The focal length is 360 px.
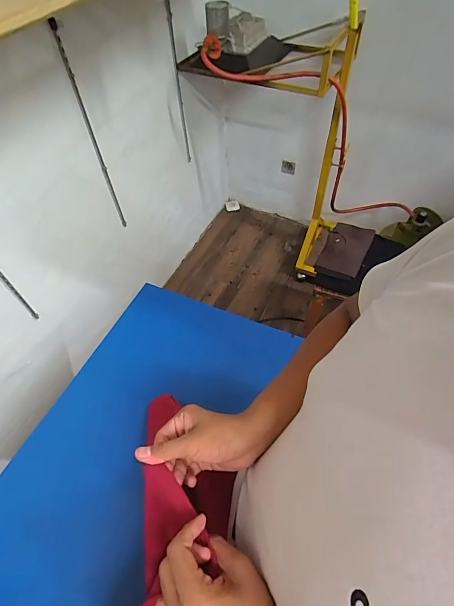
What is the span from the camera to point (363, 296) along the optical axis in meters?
0.433

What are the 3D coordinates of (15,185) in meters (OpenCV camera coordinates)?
(-0.586, -0.327, 1.005)

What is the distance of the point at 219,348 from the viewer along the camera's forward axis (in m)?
0.846

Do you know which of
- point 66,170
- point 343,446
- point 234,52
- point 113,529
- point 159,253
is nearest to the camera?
point 343,446

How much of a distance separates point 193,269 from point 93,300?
2.278 ft

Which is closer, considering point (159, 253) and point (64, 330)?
point (64, 330)

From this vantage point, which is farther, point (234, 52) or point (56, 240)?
point (234, 52)

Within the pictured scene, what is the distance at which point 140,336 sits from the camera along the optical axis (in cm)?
85.1

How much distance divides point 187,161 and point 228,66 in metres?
0.480

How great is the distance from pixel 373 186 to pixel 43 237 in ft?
4.853

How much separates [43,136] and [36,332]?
0.645 metres

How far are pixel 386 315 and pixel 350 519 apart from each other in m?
0.155

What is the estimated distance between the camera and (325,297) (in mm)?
1352

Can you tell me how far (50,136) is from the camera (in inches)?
38.64

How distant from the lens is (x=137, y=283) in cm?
169.7

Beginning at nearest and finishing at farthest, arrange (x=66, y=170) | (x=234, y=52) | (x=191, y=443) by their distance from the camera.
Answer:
(x=191, y=443) < (x=66, y=170) < (x=234, y=52)

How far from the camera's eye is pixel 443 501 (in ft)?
0.638

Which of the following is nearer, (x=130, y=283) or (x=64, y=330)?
(x=64, y=330)

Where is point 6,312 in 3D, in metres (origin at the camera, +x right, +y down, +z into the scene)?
(-0.690, 0.028, 1.131)

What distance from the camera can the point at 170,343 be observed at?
0.851 metres

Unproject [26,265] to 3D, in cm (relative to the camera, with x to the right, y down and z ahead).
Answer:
(-62.0, -11.7, 112.1)

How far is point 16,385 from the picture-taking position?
50.59 inches

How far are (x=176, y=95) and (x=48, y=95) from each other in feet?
2.207
